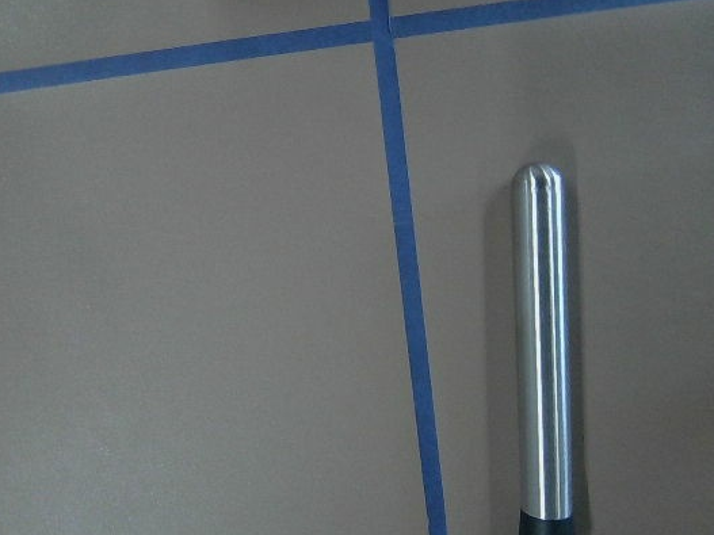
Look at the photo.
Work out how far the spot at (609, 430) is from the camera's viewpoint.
32.8cm.

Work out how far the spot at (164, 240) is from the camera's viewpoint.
31.7cm.

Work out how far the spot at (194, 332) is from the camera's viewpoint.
32.2cm.

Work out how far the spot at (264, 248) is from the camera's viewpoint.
31.7cm.

